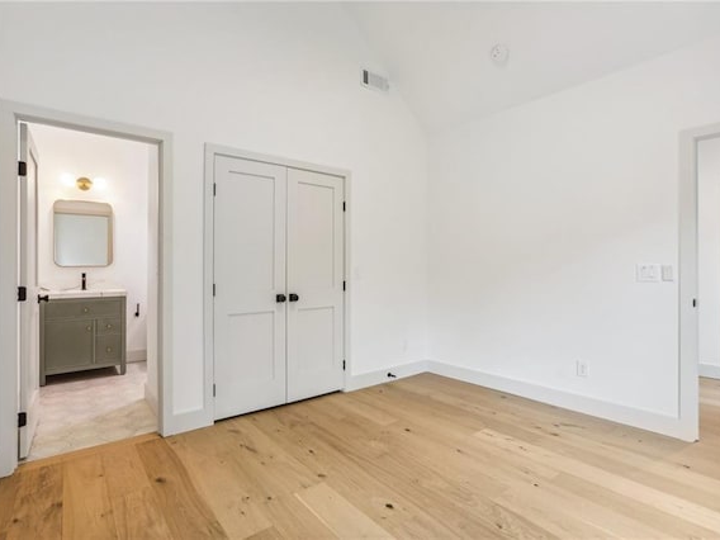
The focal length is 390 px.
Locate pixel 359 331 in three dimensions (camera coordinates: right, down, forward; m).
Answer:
(-0.01, 0.64, 4.05)

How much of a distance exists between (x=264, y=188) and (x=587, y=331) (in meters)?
3.06

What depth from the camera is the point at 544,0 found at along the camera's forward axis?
301cm

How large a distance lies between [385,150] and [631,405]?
10.8ft

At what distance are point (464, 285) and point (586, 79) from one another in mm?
2201

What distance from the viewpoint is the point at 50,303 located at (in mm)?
4098

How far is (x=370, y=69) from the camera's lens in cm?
413

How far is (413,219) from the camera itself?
4580mm

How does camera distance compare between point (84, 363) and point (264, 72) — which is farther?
point (84, 363)

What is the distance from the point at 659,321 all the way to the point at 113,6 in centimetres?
452

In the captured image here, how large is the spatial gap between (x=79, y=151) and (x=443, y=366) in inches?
204

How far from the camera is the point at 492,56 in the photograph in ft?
11.7

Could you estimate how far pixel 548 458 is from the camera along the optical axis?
8.19ft

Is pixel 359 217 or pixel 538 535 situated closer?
pixel 538 535

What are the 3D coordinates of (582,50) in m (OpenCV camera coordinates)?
(1.79, -1.77, 3.11)

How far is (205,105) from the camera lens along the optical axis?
9.89 feet

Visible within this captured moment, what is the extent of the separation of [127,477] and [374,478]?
1465 millimetres

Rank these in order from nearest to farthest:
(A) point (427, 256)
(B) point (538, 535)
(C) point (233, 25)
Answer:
(B) point (538, 535) < (C) point (233, 25) < (A) point (427, 256)

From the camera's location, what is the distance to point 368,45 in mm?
4117

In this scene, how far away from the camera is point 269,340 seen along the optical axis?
341 centimetres

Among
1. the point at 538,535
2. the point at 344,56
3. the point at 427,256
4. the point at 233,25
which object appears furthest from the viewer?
the point at 427,256

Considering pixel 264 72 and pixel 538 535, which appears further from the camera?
pixel 264 72

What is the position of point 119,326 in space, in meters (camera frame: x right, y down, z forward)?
(-2.80, 0.66, 4.49)
